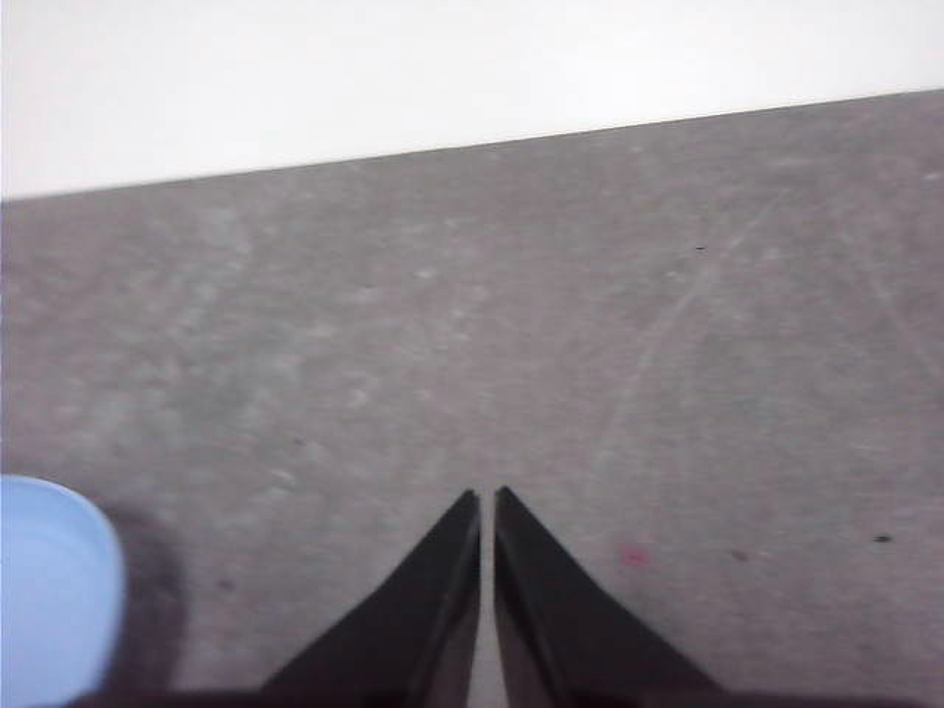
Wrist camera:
alignment move for the plate at pixel (50, 592)?
Answer: 7 inches to the left, then 4 inches down
How far in front of the end effector tip, along its axis, is the plate at pixel (50, 592)?
Answer: 4 inches
